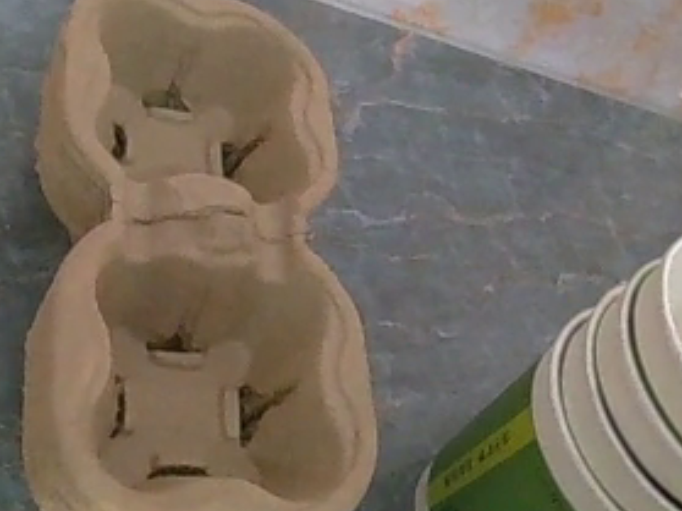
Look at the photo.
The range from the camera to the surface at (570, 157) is 57.7cm.
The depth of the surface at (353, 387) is 31.8cm.
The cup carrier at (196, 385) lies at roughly 33.9cm from the camera.
